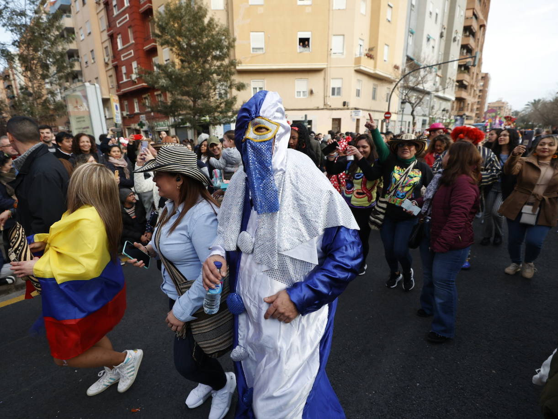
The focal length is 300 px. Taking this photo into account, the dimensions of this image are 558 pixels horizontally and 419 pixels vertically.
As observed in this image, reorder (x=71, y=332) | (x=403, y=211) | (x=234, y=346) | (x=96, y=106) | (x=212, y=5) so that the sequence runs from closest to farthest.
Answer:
(x=234, y=346), (x=71, y=332), (x=403, y=211), (x=96, y=106), (x=212, y=5)

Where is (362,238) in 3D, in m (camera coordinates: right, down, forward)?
(1.10, 0.38, 4.01)

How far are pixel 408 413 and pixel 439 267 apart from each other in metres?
1.21

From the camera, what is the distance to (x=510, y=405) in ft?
7.31

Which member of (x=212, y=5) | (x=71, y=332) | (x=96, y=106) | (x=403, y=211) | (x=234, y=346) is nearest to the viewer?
(x=234, y=346)

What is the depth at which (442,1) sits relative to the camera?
34.4 metres

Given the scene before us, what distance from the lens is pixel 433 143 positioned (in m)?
5.45

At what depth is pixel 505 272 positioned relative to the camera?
431 cm

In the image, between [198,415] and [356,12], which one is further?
[356,12]

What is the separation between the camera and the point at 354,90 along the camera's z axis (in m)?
24.5

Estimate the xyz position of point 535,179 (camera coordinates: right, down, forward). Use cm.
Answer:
(329, -38, 396)

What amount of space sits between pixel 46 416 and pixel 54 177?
1883mm

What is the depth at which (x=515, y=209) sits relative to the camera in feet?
13.3

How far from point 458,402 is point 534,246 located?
9.12 feet

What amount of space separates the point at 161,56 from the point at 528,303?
90.2ft

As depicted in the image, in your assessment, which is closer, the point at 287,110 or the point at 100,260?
the point at 100,260

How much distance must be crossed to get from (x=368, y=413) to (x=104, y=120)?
11.0 m

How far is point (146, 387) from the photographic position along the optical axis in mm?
2440

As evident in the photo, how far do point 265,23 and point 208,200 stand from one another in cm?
2439

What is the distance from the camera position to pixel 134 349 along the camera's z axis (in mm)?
2876

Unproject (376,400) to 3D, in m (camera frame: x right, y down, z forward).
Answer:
(0.74, 1.45, 2.30)

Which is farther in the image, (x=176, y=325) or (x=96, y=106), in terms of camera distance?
(x=96, y=106)

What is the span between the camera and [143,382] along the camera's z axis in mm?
2499
